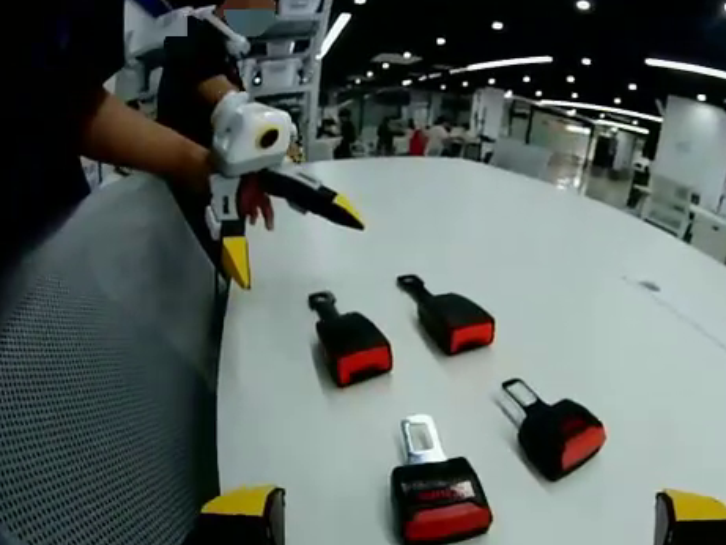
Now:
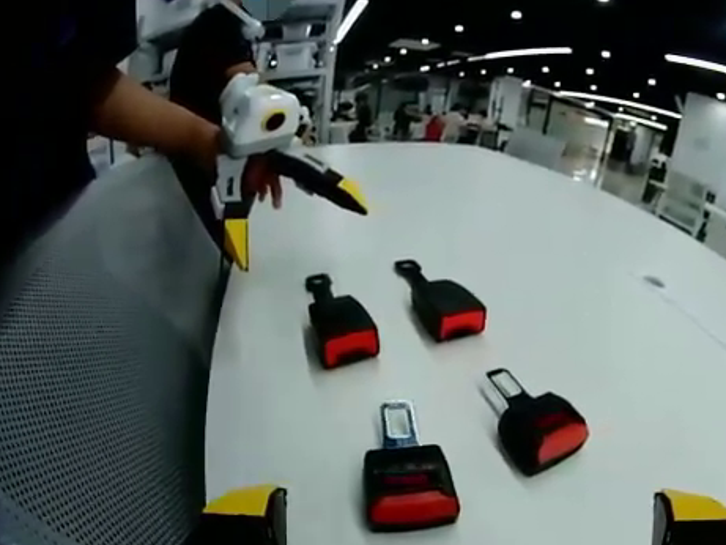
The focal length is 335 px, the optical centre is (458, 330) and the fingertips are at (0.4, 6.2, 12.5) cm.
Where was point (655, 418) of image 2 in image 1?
[663, 418]
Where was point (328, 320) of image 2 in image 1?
[338, 338]
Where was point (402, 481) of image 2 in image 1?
[433, 496]
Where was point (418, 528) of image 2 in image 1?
[450, 541]
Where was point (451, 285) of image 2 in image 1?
[458, 299]
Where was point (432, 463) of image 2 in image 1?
[461, 476]
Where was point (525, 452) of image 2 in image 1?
[548, 459]
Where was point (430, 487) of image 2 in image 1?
[462, 500]
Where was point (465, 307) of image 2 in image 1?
[474, 320]
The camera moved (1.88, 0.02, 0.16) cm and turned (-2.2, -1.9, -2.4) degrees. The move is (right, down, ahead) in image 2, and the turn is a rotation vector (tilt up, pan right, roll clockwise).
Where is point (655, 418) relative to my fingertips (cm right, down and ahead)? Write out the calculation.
In image 1: (663, 418)
Lens distortion: too large to triangulate
Estimated depth ≈ 25.5 cm
Right of the camera ≈ 17.7 cm
Down from the camera ≈ 7.9 cm
Offset = (right, down, depth) - fingertips = (17.7, 7.9, 25.5) - (0.4, 6.2, 12.5) = (17.3, 1.7, 13.0) cm
Between the fingers? no
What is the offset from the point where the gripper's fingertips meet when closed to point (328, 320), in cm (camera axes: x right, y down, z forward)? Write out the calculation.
In image 1: (338, 338)
Lens distortion: too large to triangulate
Estimated depth ≈ 25.7 cm
Right of the camera ≈ -10.6 cm
Down from the camera ≈ -0.8 cm
Offset = (right, down, depth) - fingertips = (-10.6, -0.8, 25.7) - (0.4, 6.2, 12.5) = (-11.0, -7.0, 13.2) cm
Between the fingers? no
